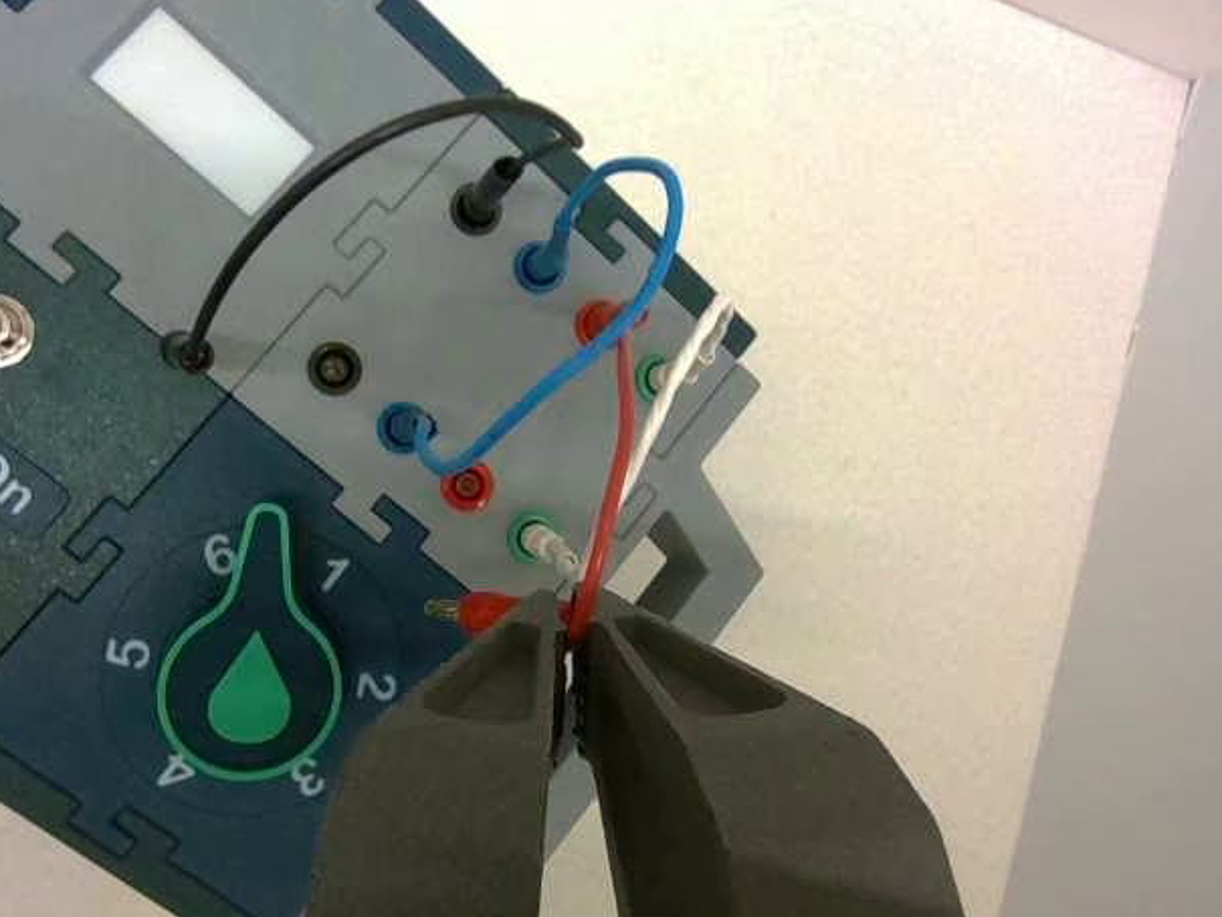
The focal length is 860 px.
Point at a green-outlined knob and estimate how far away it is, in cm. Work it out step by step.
Position in the image: (251, 669)
Opposite edges: (202, 616), (339, 697)
Apparent span = sqrt((339 - 202)**2 + (697 - 616)**2) = 159 px
True span ~ 3.7 cm
Distance from the camera = focal length * true span / apparent span = 860 * 3.7 / 159 = 20.0 cm
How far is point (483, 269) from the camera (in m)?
0.229
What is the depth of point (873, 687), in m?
0.364
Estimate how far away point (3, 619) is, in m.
0.203
